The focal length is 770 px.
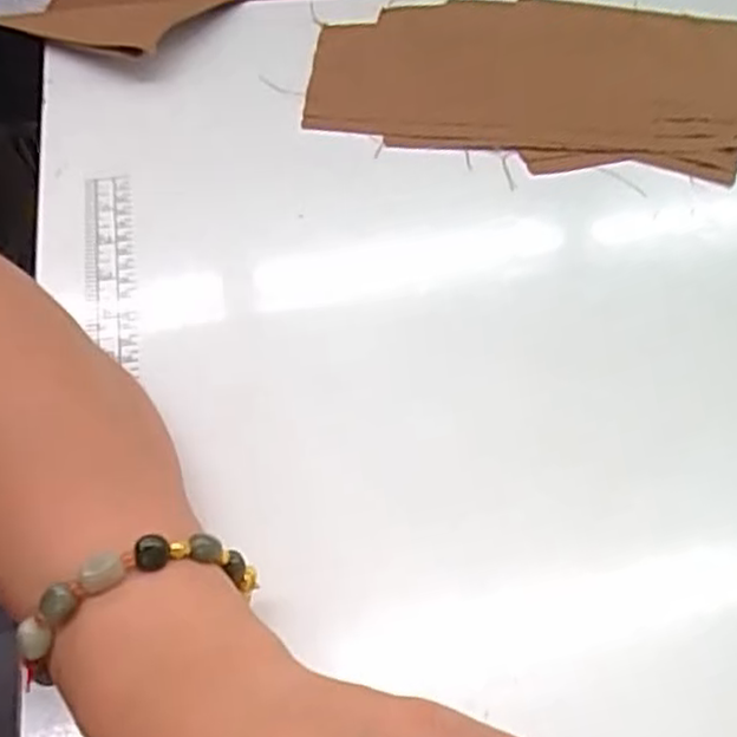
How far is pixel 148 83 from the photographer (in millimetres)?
484

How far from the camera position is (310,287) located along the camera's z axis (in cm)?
49.2

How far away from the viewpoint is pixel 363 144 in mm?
456

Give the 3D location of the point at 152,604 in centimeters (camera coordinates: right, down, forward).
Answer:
(-6.3, 6.9, 22.4)

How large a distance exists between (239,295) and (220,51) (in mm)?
147

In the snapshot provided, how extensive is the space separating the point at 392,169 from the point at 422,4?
16.7cm

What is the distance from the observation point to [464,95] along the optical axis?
46.2cm

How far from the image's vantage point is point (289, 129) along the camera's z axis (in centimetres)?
46.5

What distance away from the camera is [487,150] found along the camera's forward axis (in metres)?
0.452

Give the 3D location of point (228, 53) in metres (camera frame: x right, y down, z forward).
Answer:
(-0.084, -0.190, 0.491)

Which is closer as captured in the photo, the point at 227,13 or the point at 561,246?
the point at 561,246

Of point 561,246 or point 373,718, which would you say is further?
point 561,246

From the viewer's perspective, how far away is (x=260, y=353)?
0.515 m

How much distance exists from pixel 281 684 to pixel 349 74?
380mm

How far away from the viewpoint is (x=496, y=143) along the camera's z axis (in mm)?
453

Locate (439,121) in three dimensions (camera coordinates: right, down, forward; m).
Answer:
(0.043, -0.143, 0.460)

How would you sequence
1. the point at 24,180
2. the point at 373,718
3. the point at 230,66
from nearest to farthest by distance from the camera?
the point at 373,718, the point at 230,66, the point at 24,180

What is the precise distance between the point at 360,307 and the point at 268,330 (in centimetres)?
6.2

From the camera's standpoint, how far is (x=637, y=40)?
1.669 ft

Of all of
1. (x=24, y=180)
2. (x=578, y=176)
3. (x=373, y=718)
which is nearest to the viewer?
(x=373, y=718)

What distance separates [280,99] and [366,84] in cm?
5.2

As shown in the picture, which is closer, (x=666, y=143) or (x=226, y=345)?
(x=666, y=143)

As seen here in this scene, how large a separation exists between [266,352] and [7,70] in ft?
0.824
